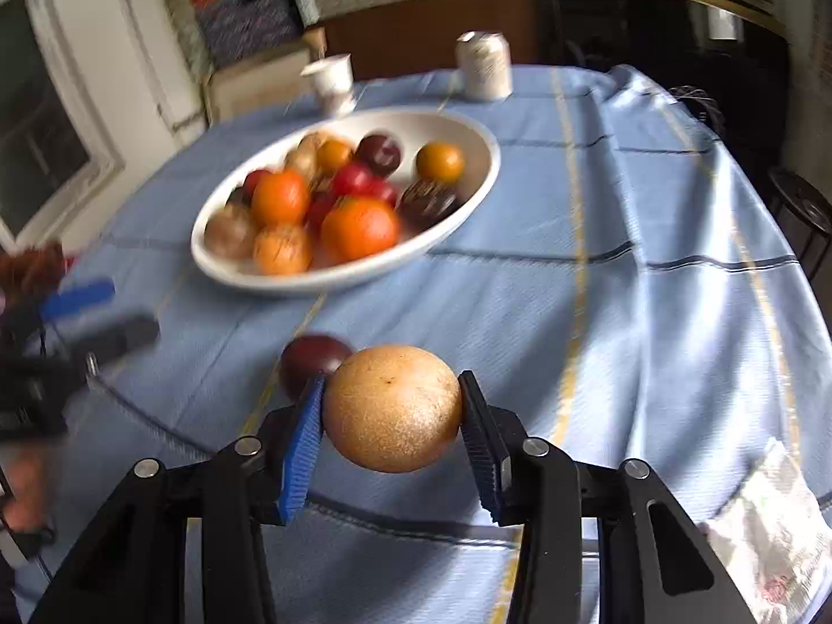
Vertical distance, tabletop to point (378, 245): 3 cm
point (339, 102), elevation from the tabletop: 2 cm
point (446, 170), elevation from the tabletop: 3 cm
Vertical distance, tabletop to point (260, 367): 0 cm
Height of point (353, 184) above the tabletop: 5 cm
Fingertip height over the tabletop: 4 cm
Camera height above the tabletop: 15 cm
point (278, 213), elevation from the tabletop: 4 cm
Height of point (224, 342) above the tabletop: 0 cm
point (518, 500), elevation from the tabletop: 7 cm
